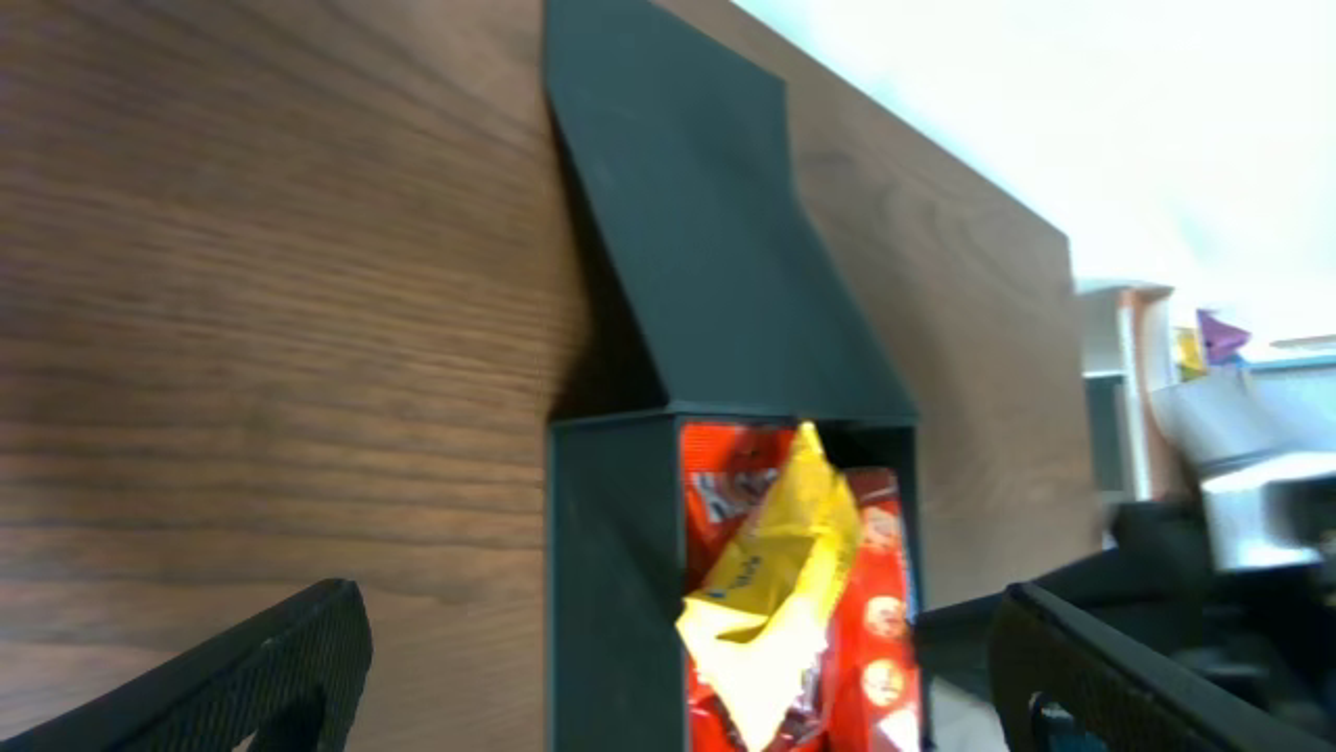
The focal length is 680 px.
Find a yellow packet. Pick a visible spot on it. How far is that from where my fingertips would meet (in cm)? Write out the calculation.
Where the fingertips would meet: pixel (666, 617), depth ≈ 9.5 cm
Yellow packet: pixel (754, 619), depth ≈ 24.1 cm
Ahead = object depth − fingertip depth = 24.1 − 9.5 = 14.6 cm
Right of the fingertips ≈ 3.0 cm
Down from the fingertips ≈ 5.2 cm
Distance = √(ahead² + right² + down²) = √(14.6² + 3.0² + 5.2²) = 15.8 cm
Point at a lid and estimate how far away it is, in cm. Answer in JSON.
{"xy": [762, 347], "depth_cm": 31.6}
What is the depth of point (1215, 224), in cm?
92.9
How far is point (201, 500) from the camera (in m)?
0.214
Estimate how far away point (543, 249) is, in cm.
31.7
